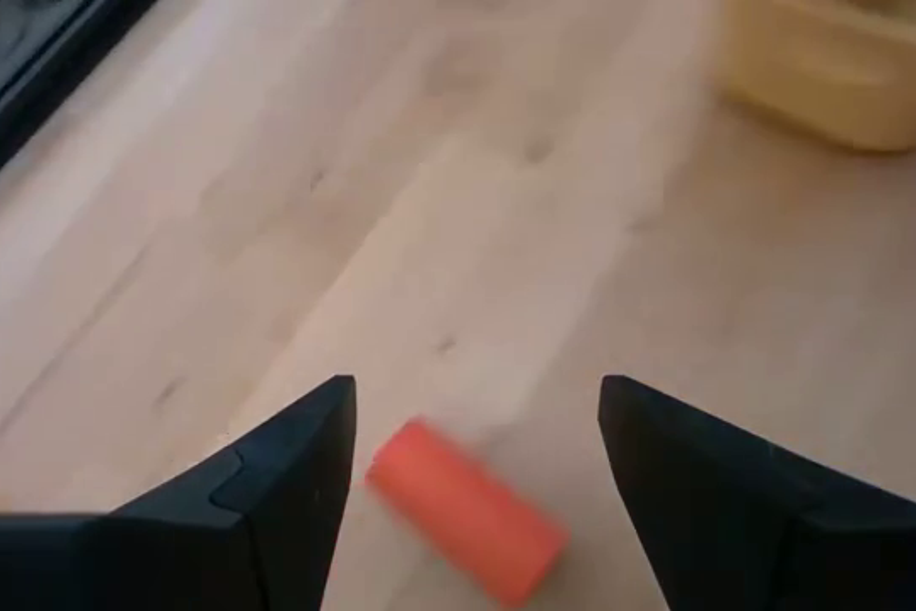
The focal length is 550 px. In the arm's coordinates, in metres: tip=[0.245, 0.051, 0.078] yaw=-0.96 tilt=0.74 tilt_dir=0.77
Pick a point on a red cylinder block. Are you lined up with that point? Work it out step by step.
Red cylinder block: pixel (465, 511)
Spot straight below the gripper: (489, 460)
Gap right in the picture: about -0.006 m
Gap up in the picture: about -0.018 m
Picture right, in the arm's axes = (cos(yaw), sin(yaw)) = (cos(-0.96), sin(-0.96)) = (0.574, -0.819)
Picture up, in the arm's axes = (-sin(yaw), cos(yaw)) = (0.819, 0.574)
Move = gap right * picture right + gap up * picture up = -0.006 * (0.574, -0.819) + (-0.018) * (0.819, 0.574) = (-0.018, -0.005) m
Goal = tip + move = (0.245, 0.051) + (-0.018, -0.005) = (0.227, 0.046) m
Distance to move = sqrt((-0.018)^2 + (-0.005)^2) = 0.019 m
Lined up (within 0.02 m)? 0.019 < 0.02, so yes
